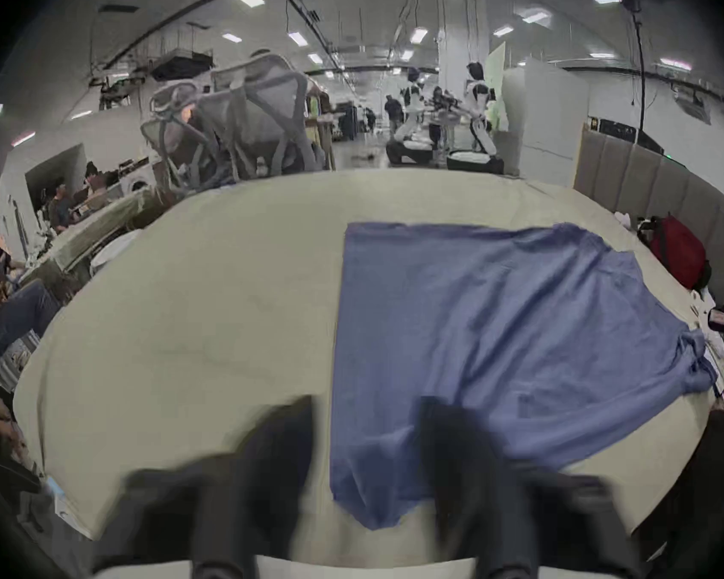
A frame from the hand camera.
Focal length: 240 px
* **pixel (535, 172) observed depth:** 239.7 centimetres.
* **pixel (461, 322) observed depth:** 25.6 centimetres.
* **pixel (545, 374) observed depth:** 19.1 centimetres.
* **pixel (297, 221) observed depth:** 51.6 centimetres.
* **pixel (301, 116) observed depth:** 88.3 centimetres.
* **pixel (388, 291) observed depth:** 30.5 centimetres.
